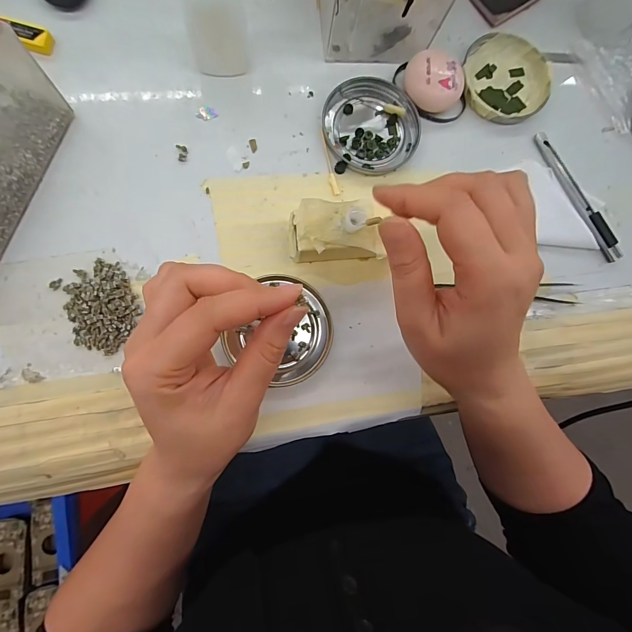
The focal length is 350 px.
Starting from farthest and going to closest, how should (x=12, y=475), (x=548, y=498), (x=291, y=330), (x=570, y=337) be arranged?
(x=570, y=337)
(x=548, y=498)
(x=12, y=475)
(x=291, y=330)

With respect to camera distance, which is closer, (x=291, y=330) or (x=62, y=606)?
(x=291, y=330)

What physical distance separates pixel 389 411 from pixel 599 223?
0.24 meters

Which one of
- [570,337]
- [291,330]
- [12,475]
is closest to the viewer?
[291,330]

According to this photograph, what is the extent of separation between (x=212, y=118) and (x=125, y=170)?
0.255 feet

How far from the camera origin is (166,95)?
27.3cm

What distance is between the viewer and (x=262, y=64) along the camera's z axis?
0.28 meters

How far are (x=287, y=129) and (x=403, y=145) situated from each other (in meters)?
0.10

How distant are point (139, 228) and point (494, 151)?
29.9cm

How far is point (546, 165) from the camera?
30.1cm

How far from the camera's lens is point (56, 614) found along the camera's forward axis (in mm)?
247

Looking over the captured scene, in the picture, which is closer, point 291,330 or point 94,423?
point 291,330

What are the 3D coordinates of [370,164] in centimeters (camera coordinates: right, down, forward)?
(4.4, -12.3, 28.5)

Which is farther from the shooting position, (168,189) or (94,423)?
(168,189)

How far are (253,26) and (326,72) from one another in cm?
7.1

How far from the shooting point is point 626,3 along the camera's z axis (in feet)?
0.98

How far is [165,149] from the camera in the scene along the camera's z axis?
0.877 feet

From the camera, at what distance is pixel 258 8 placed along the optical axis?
0.952 feet

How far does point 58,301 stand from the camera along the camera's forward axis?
0.25 m

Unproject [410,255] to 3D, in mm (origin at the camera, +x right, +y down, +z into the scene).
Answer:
(45, -29, 168)

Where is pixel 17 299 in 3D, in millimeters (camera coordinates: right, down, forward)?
(-208, -12, 244)

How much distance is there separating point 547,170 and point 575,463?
0.24 metres

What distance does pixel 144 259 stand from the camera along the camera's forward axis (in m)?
0.26
